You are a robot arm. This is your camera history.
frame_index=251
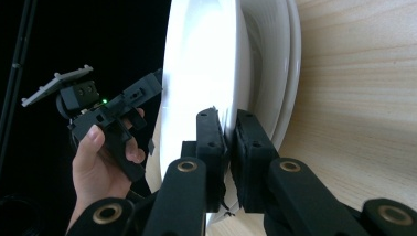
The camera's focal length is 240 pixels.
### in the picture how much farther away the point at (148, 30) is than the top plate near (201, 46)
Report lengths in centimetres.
about 93.4 cm

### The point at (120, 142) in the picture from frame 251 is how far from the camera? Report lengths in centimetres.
about 29.1 cm

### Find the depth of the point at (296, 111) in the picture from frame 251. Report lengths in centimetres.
about 16.5 cm

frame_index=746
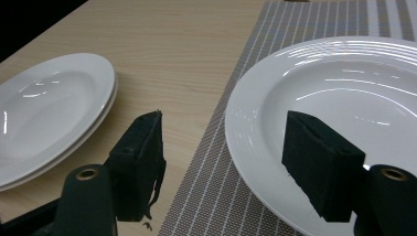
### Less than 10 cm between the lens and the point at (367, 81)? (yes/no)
no

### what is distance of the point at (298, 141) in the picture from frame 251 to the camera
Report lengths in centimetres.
about 16.0 cm

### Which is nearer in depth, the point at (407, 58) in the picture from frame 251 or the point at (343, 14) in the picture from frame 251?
the point at (407, 58) in the picture from frame 251

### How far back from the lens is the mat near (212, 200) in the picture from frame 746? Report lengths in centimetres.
about 20.6 cm

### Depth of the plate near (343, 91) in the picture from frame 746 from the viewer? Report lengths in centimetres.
about 24.3 cm

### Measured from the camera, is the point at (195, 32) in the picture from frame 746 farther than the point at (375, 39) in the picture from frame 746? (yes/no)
yes

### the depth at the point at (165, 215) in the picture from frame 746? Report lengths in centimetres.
about 20.9 cm

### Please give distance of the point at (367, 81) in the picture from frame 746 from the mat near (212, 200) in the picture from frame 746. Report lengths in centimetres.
about 18.8 cm

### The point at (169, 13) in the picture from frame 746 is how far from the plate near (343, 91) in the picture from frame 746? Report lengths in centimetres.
about 36.2 cm

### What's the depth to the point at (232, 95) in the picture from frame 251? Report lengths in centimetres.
about 9.2 cm

